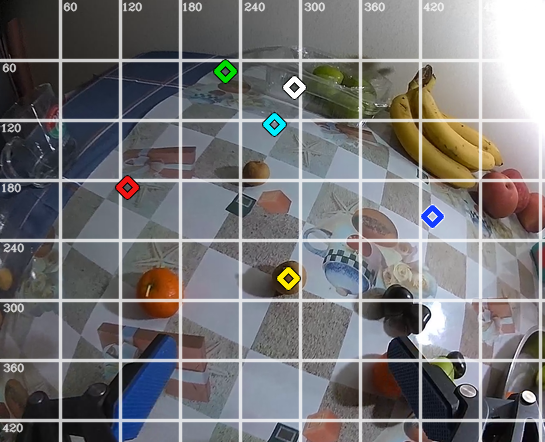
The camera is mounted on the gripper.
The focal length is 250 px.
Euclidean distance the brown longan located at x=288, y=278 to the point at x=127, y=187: 194mm
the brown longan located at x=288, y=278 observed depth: 182mm
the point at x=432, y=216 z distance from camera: 264mm
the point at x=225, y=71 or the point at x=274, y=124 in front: the point at x=274, y=124
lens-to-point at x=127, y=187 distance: 238mm
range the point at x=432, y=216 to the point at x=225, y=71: 403mm
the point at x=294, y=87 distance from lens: 337mm
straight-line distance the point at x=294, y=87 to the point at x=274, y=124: 86mm
